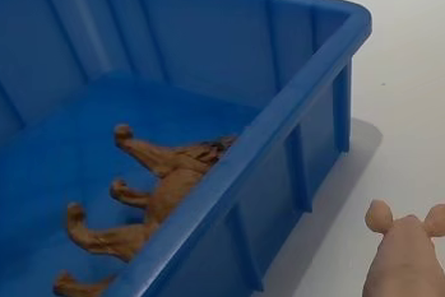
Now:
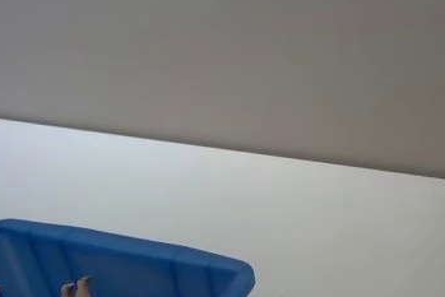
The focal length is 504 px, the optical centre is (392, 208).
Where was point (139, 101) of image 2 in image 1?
out of view
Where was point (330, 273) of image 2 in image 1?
[437, 64]
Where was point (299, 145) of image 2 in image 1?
out of view
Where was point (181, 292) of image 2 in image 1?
[277, 45]
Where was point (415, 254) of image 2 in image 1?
out of view
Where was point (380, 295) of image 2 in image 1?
out of view
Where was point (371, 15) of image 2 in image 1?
out of view
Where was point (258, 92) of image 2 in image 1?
out of view
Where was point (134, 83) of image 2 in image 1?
out of view
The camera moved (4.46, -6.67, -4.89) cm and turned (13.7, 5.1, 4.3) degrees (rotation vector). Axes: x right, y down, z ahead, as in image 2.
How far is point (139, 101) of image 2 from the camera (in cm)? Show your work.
Same point in image 1: out of view, so can't triangulate
Estimated depth ≈ 56.4 cm
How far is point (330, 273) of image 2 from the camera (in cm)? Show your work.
Same point in image 1: (437, 64)
Lens distortion: small
With the camera's turn undone = (437, 64) rotated by (-13.7, -5.1, -4.3) degrees = (385, 187)
Disparity in y = 187 − 273 = -86 px
Pixels from centre = 187 − 208 = -21 px
Depth = (focal length × move down − pixels from centre × move ahead) ÷ disparity = (504 × (-6.67) − (-21) × (-4.89)) ÷ (-86) = (-3361.68 − 102.69) ÷ (-86) = -3464.37 ÷ (-86) = 40.3 cm
